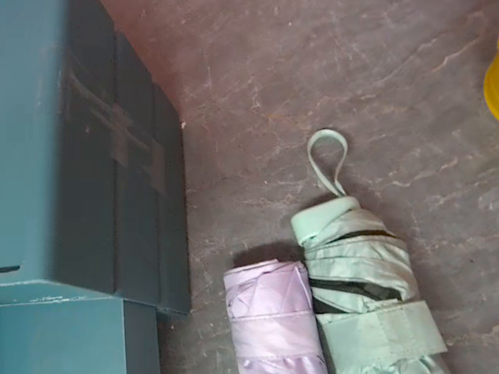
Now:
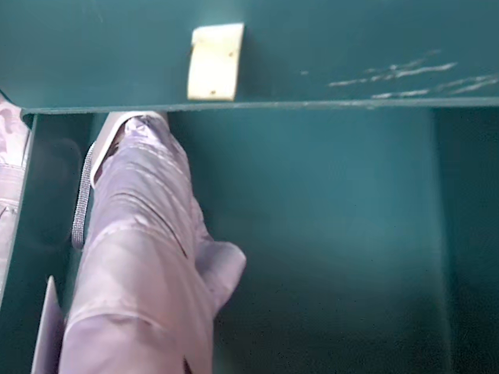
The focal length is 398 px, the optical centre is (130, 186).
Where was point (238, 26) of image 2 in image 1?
out of view
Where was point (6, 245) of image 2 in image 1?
out of view
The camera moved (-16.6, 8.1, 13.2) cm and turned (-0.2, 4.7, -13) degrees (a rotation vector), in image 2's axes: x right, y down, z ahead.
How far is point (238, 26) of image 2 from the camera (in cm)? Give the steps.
In image 1: out of view, so can't triangulate
Estimated depth ≈ 11.2 cm
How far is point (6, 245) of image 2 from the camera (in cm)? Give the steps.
In image 1: out of view, so can't triangulate
Estimated depth ≈ 27.3 cm
